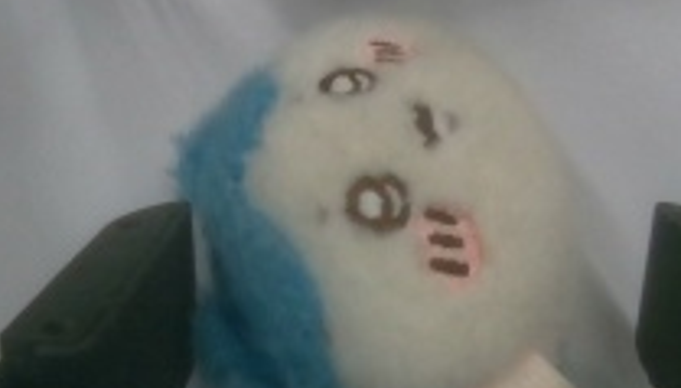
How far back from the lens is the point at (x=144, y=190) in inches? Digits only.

5.4

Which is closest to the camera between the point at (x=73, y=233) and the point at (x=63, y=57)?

point at (x=73, y=233)

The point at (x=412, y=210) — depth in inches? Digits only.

3.8

